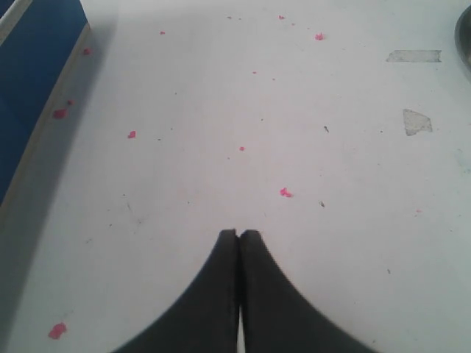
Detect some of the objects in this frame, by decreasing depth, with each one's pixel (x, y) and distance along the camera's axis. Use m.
gray tape piece: [397, 56], 0.353 m
dark round metal object: [463, 28], 0.352 m
blue box: [37, 37], 0.310 m
gray tape piece: [414, 122], 0.293 m

